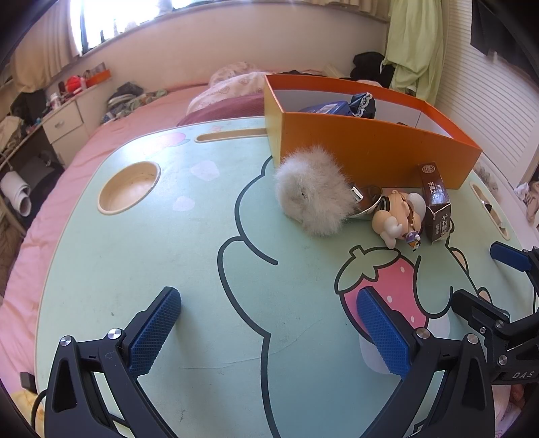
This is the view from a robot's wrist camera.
> The small figurine @ (399, 216) stays where it is. Does the fluffy pompom @ (312, 199) need to be moved left or right to reach it? Answer in JSON.
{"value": "right"}
> is the fluffy pompom @ (312, 199) more than 2 cm across
Answer in JSON.
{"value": true}
